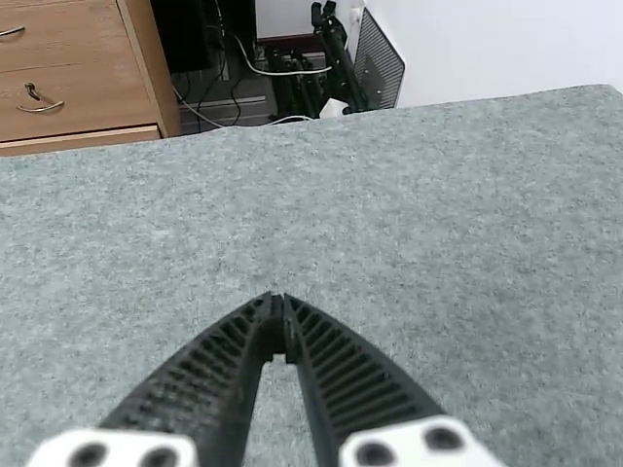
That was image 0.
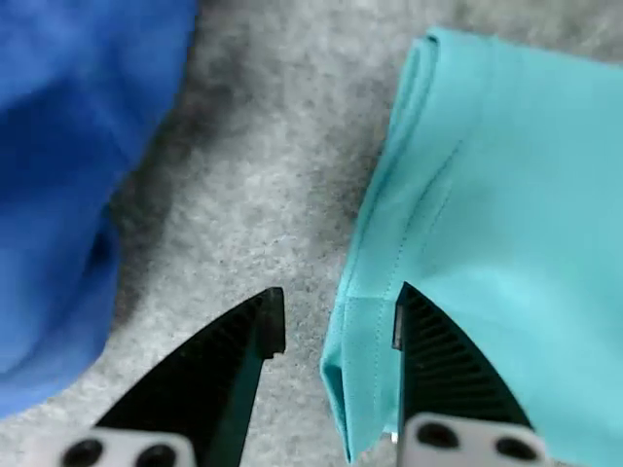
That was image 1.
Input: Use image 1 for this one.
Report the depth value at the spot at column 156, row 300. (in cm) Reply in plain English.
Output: Roughly 14.9 cm.
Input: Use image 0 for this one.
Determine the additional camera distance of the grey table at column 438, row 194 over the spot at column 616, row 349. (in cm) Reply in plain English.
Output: Something like 6.5 cm.
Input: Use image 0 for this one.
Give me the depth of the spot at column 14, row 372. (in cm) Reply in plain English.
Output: 28.5 cm, roughly.
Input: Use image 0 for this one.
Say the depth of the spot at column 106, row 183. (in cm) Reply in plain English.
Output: About 35.9 cm.
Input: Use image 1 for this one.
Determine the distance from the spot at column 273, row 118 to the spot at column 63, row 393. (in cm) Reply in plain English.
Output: About 14.5 cm, straight-line.
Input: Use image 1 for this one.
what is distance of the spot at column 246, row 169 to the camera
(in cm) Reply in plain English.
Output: Around 12.2 cm.
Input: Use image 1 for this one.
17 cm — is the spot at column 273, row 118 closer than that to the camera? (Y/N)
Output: Y
